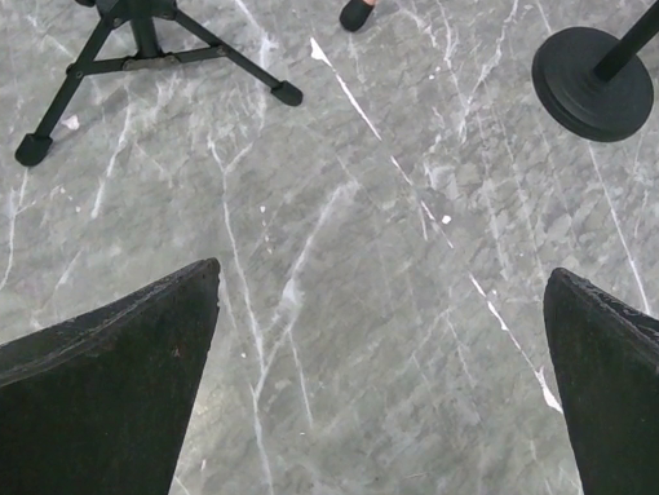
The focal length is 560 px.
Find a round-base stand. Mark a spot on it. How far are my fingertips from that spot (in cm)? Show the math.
Where the fingertips would meet: at (380, 276), depth ≈ 14.9 cm
Round-base stand: at (600, 109), depth ≈ 45.9 cm
Ahead = object depth − fingertip depth = 45.9 − 14.9 = 31.0 cm
Right of the fingertips ≈ 16.9 cm
Down from the fingertips ≈ -10.1 cm
Distance = √(ahead² + right² + down²) = √(31.0² + 16.9² + (-10.1)²) = 36.7 cm
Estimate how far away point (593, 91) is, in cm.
46.3
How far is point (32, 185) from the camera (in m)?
0.34
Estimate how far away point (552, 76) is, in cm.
46.0
